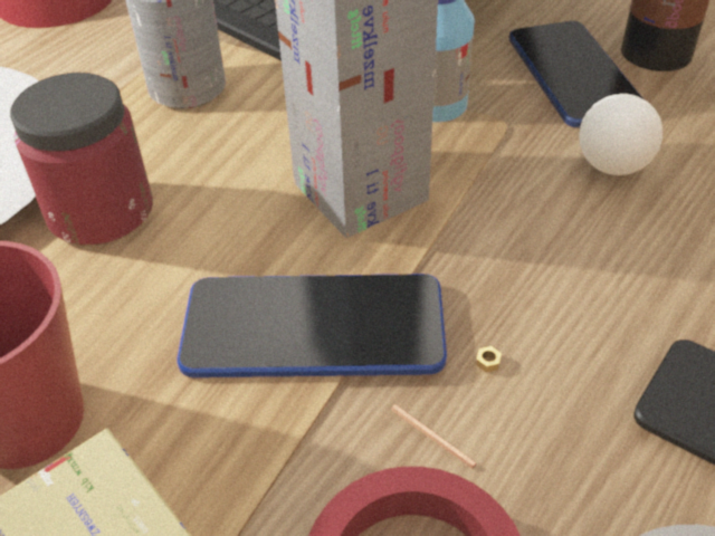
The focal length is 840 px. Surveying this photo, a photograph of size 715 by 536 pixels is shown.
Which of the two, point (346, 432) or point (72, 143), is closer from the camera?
point (346, 432)

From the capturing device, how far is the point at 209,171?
622mm

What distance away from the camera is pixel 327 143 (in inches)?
20.75

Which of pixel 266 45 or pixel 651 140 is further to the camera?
pixel 266 45

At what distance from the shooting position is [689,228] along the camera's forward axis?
57.1 cm

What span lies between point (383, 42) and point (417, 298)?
154mm

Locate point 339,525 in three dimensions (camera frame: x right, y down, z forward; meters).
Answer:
(-0.009, 0.123, 0.400)

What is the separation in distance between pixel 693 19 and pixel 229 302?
0.438 m

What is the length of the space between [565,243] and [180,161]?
0.946ft

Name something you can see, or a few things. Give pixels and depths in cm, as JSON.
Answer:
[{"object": "jar", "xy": [82, 158], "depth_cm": 51.4}, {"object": "phone", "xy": [570, 67], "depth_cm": 69.7}, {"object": "ball", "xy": [620, 134], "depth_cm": 57.2}, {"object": "nut", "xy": [491, 354], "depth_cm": 49.5}]

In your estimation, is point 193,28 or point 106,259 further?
point 193,28

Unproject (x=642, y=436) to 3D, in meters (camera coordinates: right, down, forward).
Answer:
(0.156, 0.092, 0.458)

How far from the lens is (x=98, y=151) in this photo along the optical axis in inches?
20.37

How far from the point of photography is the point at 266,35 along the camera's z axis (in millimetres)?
732

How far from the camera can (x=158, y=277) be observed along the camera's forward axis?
0.547 metres

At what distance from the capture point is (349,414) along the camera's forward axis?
1.550ft

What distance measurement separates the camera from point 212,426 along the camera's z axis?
46.6 cm

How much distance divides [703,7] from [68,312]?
533 millimetres
